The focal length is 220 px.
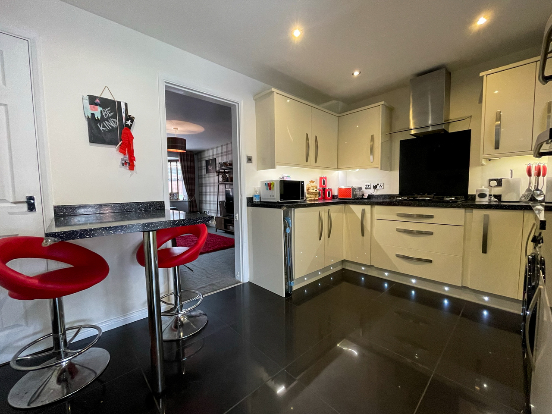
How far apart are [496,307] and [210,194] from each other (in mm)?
6690

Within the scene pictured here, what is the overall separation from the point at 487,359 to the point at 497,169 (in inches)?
75.2

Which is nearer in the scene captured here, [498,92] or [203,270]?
[498,92]

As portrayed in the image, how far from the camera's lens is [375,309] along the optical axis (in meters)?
2.03

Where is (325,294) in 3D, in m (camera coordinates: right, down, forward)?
(0.52, 0.92, 2.34)

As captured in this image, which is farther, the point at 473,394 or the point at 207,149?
the point at 207,149

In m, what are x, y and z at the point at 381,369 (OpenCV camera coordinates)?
(0.64, 0.99, 1.36)

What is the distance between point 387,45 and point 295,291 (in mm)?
2566

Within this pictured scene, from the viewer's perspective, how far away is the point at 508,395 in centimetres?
117

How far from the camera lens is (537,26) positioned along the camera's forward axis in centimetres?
183

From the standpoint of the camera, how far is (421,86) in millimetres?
2590

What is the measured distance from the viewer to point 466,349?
150 cm

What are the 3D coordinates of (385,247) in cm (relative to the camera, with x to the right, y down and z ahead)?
(127, 47, 260)

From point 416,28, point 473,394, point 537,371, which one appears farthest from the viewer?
point 416,28

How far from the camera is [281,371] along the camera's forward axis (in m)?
1.36

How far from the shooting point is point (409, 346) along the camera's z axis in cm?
154

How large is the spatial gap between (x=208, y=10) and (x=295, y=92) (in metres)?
1.61

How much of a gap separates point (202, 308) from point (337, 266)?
1794mm

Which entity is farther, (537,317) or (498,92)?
(498,92)

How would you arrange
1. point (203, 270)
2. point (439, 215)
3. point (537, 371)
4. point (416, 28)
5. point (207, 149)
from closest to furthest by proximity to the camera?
point (537, 371) → point (416, 28) → point (439, 215) → point (203, 270) → point (207, 149)

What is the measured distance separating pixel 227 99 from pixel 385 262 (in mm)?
2571

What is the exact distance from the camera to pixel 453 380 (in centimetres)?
127

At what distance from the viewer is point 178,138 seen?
4.68m
